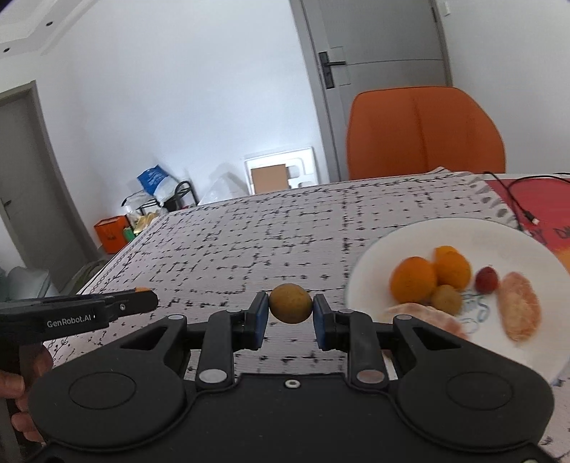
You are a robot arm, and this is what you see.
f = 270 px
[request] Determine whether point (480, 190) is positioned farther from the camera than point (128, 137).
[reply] no
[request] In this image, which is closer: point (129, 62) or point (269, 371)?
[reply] Of point (129, 62) and point (269, 371), nearest the camera position is point (269, 371).
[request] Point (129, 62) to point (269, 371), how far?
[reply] The distance separating point (129, 62) and point (269, 371) is roughly 2.24 m.
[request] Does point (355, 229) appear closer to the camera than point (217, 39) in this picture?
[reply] yes
